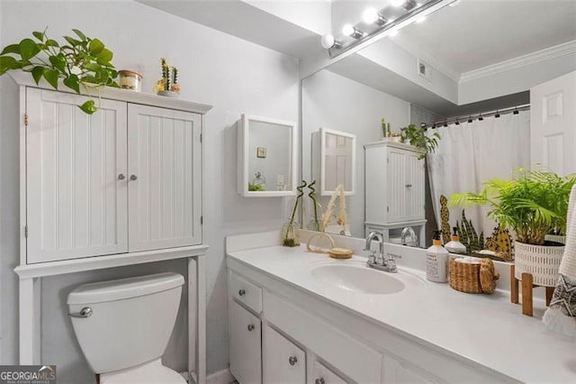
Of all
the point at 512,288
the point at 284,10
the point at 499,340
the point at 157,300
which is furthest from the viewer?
the point at 284,10

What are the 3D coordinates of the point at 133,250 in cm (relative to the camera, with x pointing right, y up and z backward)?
(-72, -27, -132)

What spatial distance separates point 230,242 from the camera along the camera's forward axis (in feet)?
5.90

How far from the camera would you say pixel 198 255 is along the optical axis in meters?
1.52

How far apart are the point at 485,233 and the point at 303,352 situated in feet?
2.98

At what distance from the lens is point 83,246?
3.96ft

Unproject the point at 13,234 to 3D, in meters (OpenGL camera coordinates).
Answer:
(-1.21, -0.19, -1.24)

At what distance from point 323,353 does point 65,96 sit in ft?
4.78

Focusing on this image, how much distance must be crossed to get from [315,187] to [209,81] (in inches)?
39.8

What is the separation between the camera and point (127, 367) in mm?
1295

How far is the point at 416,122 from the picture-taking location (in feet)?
4.62

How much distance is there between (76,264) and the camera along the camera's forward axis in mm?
1184

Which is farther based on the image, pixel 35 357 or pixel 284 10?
pixel 284 10

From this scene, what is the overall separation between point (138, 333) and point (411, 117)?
66.6 inches

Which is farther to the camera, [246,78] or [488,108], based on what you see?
[246,78]

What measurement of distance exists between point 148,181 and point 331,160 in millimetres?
1133

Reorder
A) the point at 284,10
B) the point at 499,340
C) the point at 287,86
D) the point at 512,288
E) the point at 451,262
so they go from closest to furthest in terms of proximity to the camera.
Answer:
the point at 499,340 < the point at 512,288 < the point at 451,262 < the point at 284,10 < the point at 287,86

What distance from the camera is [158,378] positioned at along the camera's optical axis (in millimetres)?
1262

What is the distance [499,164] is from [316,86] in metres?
1.26

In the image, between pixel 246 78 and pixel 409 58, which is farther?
pixel 246 78

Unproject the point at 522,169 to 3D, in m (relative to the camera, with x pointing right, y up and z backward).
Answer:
(0.89, 0.08, -1.06)

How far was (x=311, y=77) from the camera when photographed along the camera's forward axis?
2047 millimetres

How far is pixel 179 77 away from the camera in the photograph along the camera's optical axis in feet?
5.42
